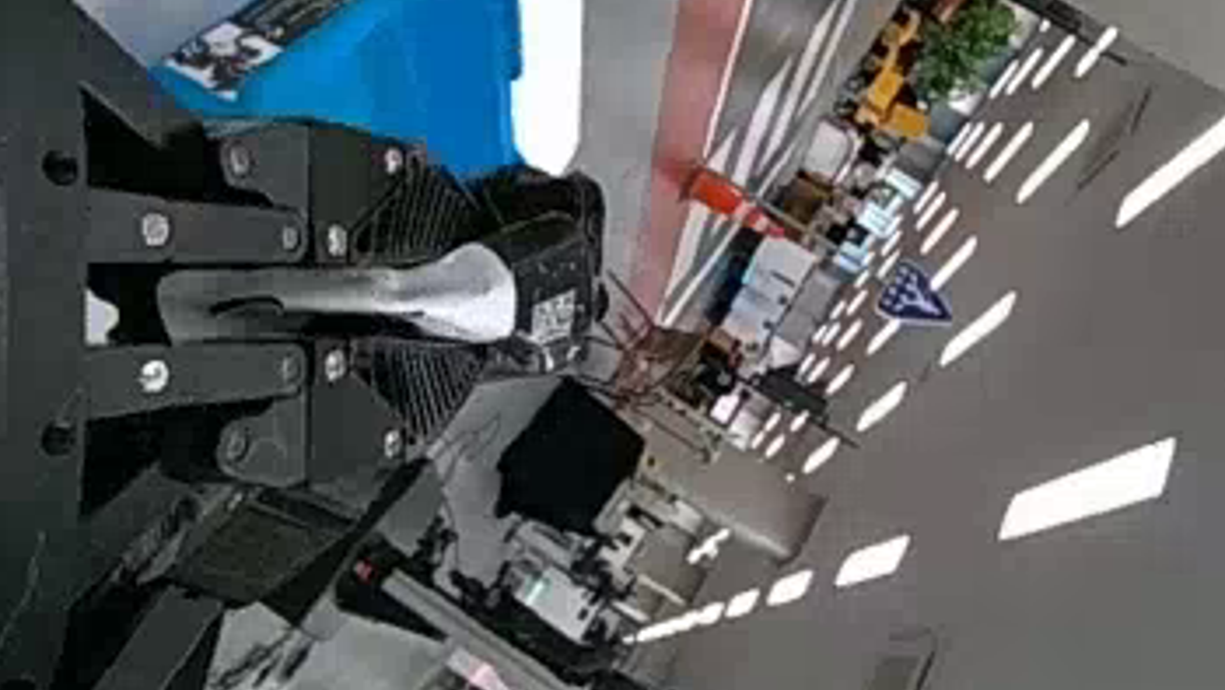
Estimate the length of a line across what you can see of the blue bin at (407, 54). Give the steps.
Real size ≈ 17.2 cm
Opposite edges: (187, 45), (520, 55)
Apparent size = √((520 − 187)² + (55 − 45)²) = 333 px
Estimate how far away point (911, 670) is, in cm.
401.7
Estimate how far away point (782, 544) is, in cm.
731.3
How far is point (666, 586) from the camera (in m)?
7.88
